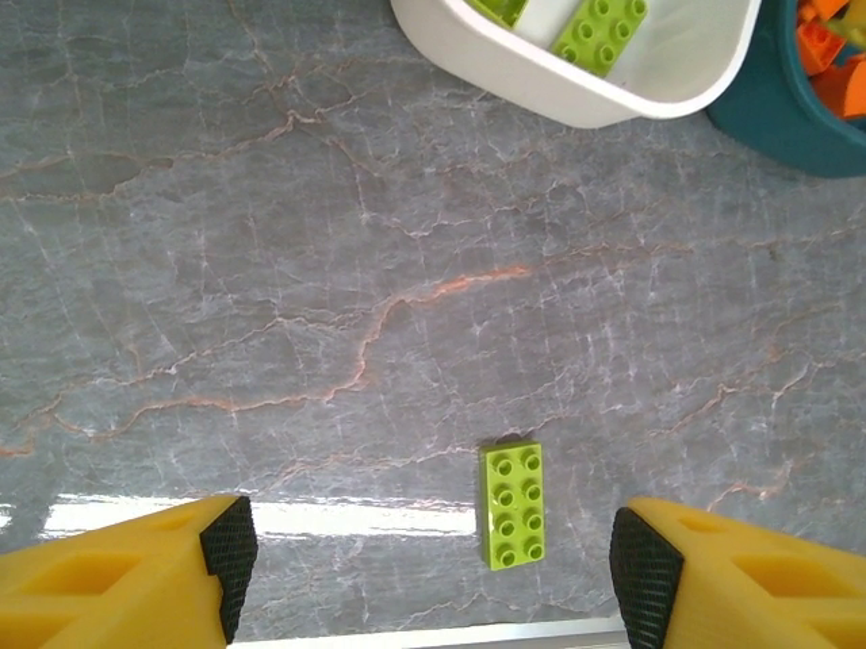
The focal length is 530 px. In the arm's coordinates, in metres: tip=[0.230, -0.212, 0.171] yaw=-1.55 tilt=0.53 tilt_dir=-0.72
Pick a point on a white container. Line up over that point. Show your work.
White container: at (596, 102)
Where the gripper would land: (307, 382)
Error right in the picture ≈ 0.116 m
Error up in the picture ≈ 0.120 m
Picture right, in the arm's axes = (cos(yaw), sin(yaw)) = (cos(-1.55), sin(-1.55)) = (0.021, -1.000)
Picture up, in the arm's axes = (-sin(yaw), cos(yaw)) = (1.000, 0.021)
Move = error right × picture right + error up × picture up = 0.116 × (0.021, -1.000) + 0.120 × (1.000, 0.021) = (0.122, -0.113) m
Target = tip + move = (0.230, -0.212) + (0.122, -0.113) = (0.352, -0.325) m
Length of the move = √(0.122² + (-0.113)²) = 0.166 m
Lined up to begin with (within 0.02 m)? 0.166 ≥ 0.02, so no
